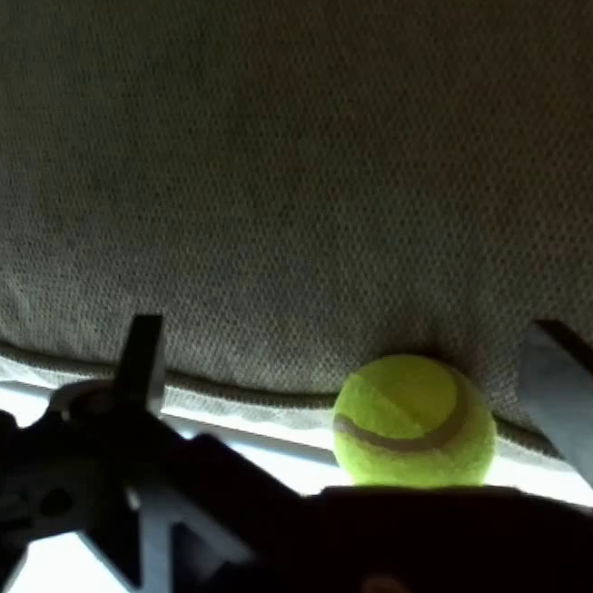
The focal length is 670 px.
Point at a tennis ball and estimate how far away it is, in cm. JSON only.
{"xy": [415, 425], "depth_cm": 24.0}
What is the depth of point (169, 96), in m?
0.286
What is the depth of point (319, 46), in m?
0.266
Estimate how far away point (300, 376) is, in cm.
29.6
